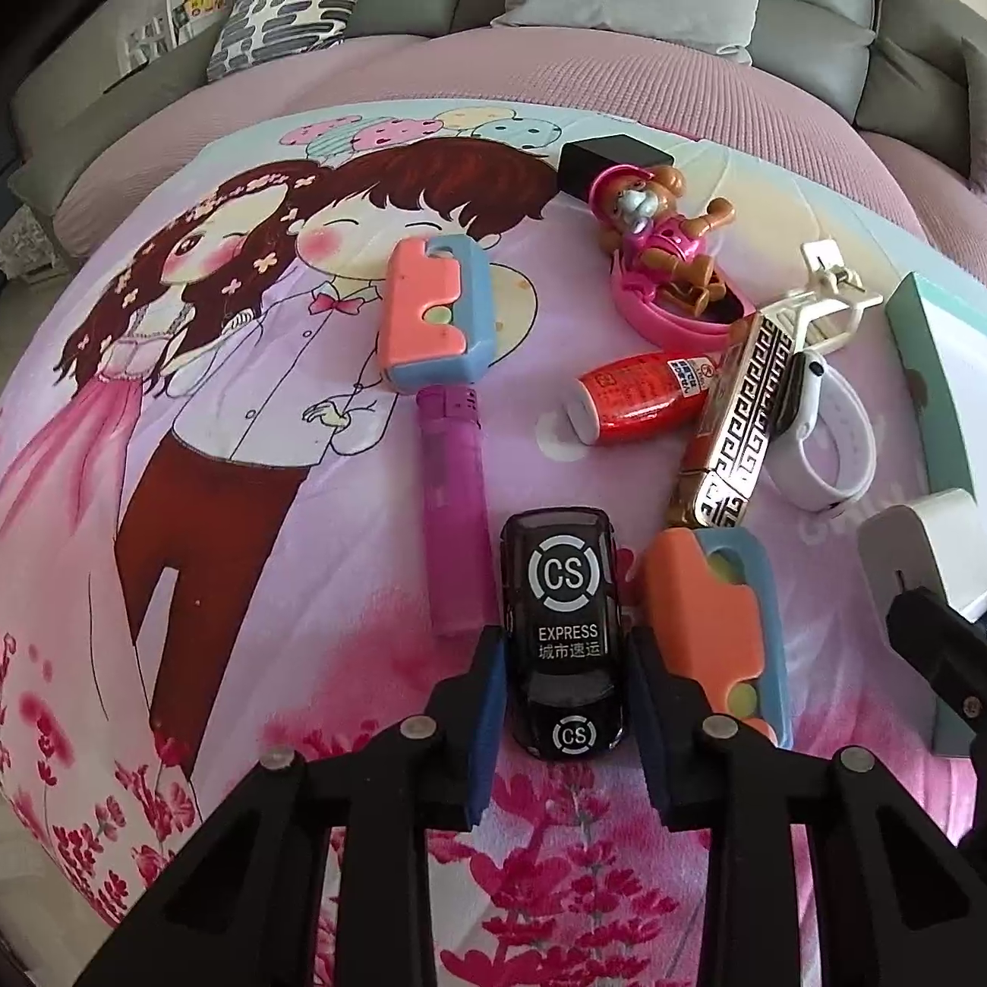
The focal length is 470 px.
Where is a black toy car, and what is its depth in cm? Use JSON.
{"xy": [557, 553], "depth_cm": 11.8}
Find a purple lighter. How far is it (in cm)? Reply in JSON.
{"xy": [448, 416], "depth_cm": 14.3}
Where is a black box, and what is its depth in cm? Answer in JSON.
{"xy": [583, 159], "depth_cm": 18.0}
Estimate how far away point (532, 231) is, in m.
0.19
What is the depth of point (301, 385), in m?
0.15
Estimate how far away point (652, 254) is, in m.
0.15
